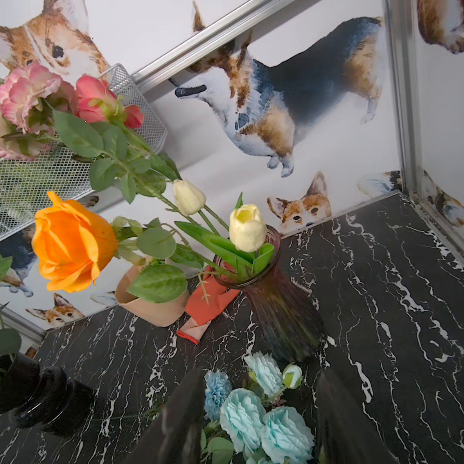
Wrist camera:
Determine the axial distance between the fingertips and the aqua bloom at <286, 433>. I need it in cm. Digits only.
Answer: 12.7
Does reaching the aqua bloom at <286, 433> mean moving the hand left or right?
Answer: right
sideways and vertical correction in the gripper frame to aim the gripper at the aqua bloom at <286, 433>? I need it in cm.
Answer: right 3.0 / down 26.9
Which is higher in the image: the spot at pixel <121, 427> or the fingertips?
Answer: the fingertips
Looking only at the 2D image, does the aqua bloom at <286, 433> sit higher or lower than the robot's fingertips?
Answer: lower
